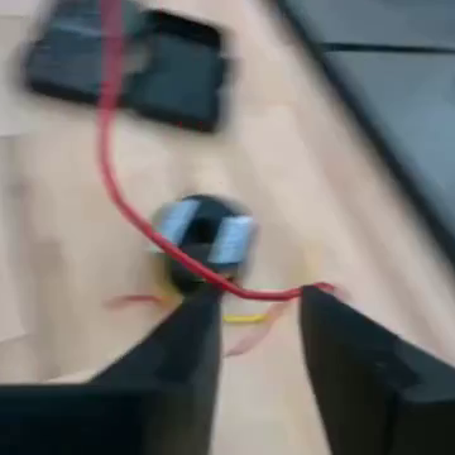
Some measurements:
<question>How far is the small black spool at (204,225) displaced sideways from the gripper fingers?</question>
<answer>2.5cm to the left</answer>
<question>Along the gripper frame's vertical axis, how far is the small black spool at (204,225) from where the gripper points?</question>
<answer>4.3cm down</answer>
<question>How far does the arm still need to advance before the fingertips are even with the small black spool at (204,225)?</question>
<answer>17.5cm</answer>
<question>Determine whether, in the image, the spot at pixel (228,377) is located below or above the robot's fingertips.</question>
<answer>below</answer>
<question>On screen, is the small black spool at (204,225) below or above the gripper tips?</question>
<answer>above</answer>
